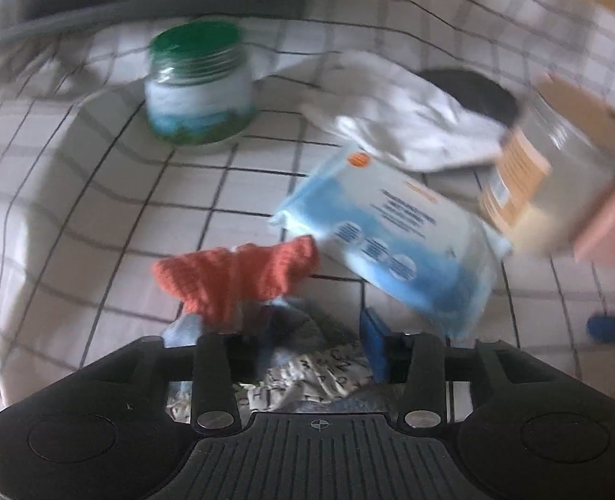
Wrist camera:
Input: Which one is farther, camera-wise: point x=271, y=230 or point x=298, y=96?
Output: point x=298, y=96
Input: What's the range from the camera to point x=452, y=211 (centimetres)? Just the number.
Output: 20
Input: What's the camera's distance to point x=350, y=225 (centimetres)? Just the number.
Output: 19
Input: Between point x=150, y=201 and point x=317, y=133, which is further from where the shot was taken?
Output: point x=317, y=133
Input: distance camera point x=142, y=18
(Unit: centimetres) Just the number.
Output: 21
